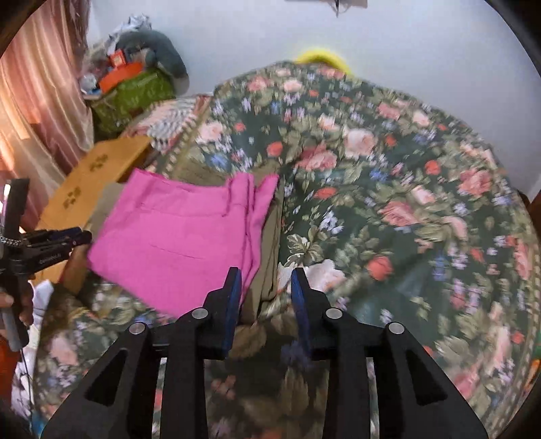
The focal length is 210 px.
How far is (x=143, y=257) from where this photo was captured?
20.6 centimetres

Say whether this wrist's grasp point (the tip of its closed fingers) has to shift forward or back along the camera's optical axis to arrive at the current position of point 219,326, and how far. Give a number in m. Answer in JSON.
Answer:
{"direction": "back", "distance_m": 0.056}

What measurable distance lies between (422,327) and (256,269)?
0.15 m

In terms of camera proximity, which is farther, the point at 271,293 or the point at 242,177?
the point at 242,177

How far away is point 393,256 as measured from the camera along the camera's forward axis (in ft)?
0.42

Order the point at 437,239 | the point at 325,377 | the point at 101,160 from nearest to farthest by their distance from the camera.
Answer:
the point at 325,377, the point at 437,239, the point at 101,160

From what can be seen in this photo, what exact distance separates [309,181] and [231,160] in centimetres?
14.4

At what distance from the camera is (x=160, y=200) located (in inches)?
10.08

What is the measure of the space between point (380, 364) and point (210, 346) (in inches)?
2.56

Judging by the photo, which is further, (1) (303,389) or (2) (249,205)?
(2) (249,205)

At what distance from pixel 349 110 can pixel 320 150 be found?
4.30 inches

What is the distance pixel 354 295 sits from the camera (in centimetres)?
12.8

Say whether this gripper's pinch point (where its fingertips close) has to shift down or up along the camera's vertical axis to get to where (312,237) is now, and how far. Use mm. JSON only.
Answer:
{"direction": "up", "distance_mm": 25}

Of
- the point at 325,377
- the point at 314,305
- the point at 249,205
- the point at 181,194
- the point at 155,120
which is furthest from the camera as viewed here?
the point at 155,120

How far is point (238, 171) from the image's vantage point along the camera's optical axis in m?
0.33

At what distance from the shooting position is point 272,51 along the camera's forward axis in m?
0.88

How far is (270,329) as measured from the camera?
0.422 feet

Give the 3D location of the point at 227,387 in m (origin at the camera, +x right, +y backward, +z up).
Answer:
(-0.026, -0.115, -0.118)

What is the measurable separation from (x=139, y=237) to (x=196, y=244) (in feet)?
0.30

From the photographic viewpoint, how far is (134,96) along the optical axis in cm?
89.5

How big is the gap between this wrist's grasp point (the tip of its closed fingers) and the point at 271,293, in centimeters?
2.9

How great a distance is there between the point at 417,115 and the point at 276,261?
0.41 m

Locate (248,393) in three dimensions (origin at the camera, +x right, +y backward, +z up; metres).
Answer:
(-0.011, -0.110, -0.118)

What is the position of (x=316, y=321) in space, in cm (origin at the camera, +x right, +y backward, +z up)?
(2.1, -7.6, -4.0)

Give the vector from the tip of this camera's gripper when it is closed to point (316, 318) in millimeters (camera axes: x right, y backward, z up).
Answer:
(20, 51, -3)

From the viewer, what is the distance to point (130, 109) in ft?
3.02

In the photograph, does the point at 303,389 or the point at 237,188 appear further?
the point at 237,188
